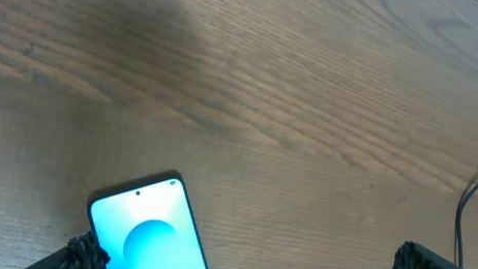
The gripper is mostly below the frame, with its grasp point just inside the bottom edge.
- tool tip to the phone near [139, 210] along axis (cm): 14
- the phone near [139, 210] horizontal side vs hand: left
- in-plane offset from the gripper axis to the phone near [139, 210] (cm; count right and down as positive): (-8, 9)
